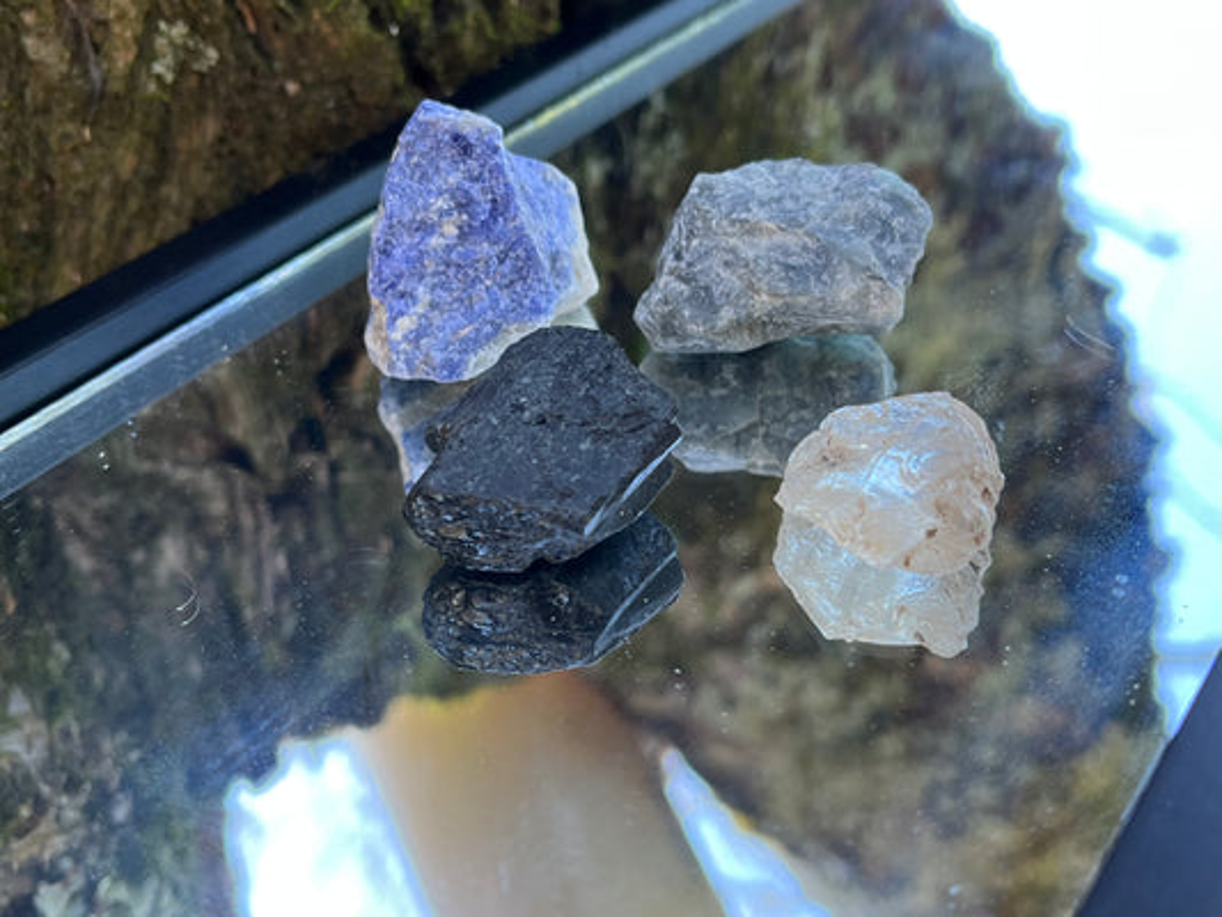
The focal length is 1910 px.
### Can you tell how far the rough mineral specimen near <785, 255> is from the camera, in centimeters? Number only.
21.9

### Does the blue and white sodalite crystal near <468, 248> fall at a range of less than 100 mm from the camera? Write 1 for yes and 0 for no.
0

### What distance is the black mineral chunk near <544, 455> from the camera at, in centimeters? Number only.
19.8

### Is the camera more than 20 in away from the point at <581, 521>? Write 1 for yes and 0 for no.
0

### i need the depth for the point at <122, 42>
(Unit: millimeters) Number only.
244

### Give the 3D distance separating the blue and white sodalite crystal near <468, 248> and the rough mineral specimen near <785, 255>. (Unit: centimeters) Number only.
3.6

